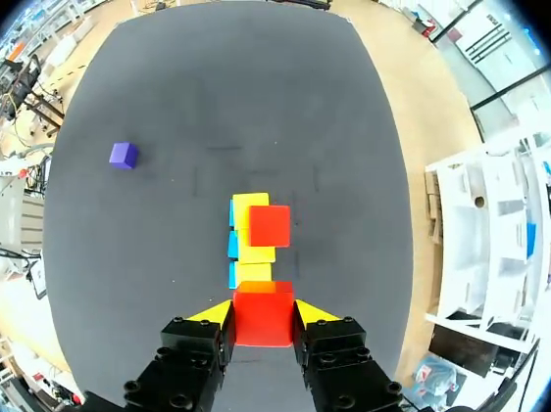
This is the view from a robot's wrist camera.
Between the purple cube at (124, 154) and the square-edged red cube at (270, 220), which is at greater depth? Probably the purple cube.
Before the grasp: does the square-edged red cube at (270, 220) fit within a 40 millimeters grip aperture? yes
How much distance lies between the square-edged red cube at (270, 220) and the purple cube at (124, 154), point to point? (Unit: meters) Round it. ~0.22 meters
